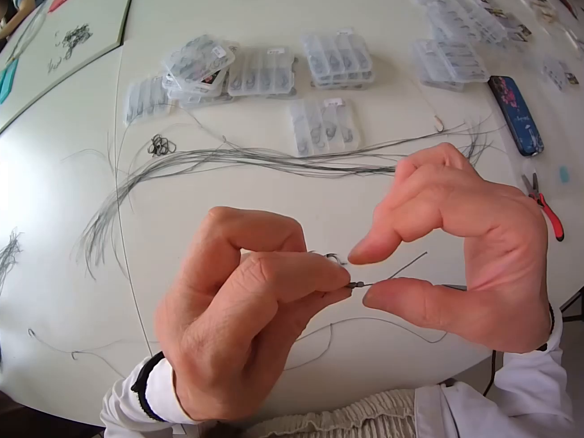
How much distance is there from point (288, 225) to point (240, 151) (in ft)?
0.697

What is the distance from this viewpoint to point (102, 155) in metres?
0.306

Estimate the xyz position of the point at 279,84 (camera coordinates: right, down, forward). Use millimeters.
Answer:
(-14, -147, 276)

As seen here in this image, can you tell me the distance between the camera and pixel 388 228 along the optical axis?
9.7cm

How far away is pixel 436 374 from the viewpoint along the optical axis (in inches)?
10.27

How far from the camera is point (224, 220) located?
0.089m

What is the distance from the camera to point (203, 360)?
7.7 centimetres

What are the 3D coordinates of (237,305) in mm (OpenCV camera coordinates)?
(-16, 25, 76)

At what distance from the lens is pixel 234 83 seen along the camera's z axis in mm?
276

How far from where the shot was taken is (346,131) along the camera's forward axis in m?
0.290

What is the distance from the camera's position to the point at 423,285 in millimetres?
94

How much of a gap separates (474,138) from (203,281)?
35.9 cm

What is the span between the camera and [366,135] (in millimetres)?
291

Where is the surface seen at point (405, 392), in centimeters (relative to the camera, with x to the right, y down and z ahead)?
(11.5, 17.7, 22.3)
